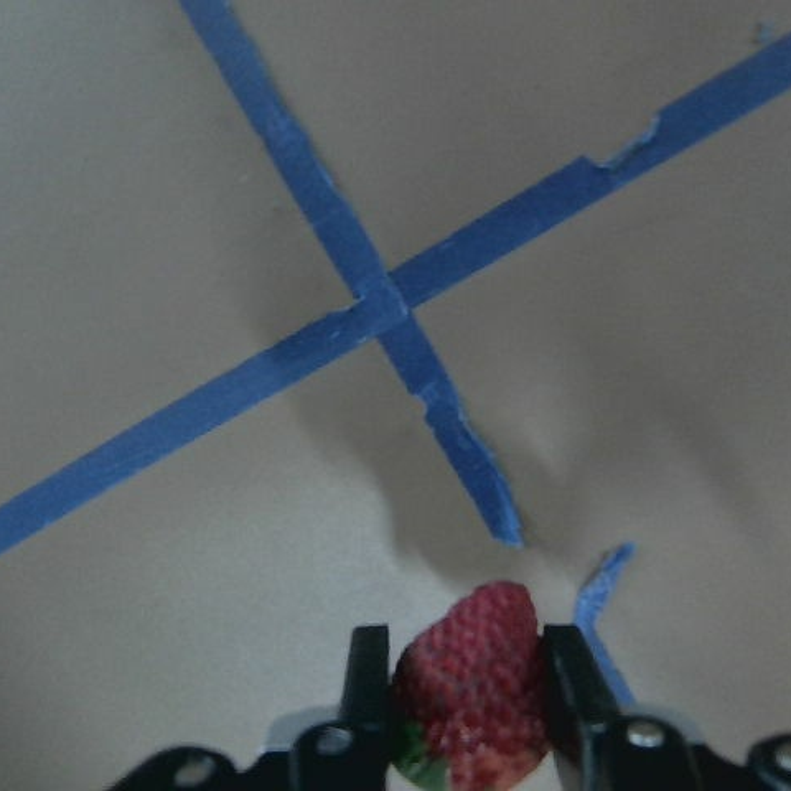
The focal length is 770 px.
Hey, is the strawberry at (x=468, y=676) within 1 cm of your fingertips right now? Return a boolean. False
